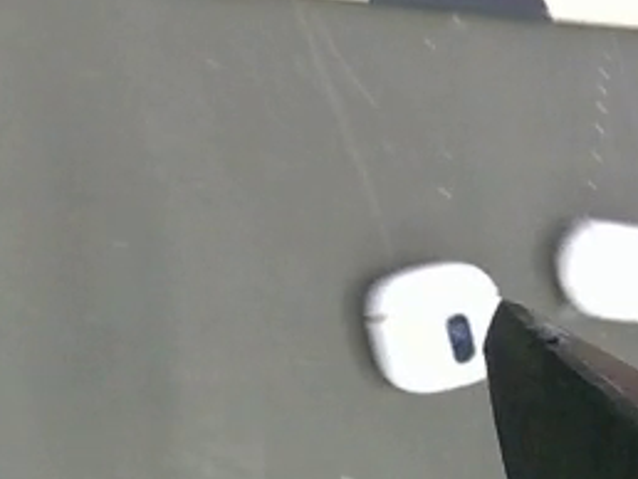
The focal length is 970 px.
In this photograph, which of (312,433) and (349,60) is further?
(349,60)

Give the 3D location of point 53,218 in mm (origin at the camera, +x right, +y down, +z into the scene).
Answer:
(-91, -7, 322)

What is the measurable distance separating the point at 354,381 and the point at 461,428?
48 mm

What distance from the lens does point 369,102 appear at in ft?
1.284

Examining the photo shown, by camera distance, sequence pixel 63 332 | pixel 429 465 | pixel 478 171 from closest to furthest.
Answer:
pixel 63 332, pixel 429 465, pixel 478 171

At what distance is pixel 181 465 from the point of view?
0.326 meters

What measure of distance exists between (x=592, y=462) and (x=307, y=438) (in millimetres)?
242

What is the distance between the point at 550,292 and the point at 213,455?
0.532 ft

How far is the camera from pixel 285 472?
34.3cm

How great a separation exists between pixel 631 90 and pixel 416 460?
0.675 ft

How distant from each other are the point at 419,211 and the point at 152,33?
0.414 feet

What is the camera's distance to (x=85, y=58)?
0.339 meters

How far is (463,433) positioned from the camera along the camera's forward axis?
37.9 cm

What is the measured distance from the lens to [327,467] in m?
0.350

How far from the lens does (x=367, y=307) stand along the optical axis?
0.365m

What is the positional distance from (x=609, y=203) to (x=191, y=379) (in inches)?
8.23

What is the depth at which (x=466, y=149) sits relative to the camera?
16.08 inches

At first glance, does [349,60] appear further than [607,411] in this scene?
Yes

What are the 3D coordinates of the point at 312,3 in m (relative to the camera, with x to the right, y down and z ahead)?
(-0.003, -0.095, 0.389)

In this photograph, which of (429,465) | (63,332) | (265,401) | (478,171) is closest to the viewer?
(63,332)

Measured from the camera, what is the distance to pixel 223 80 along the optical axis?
0.363 m

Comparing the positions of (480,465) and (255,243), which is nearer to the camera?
(255,243)

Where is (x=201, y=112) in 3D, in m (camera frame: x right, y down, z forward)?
(-0.044, -0.047, 0.356)
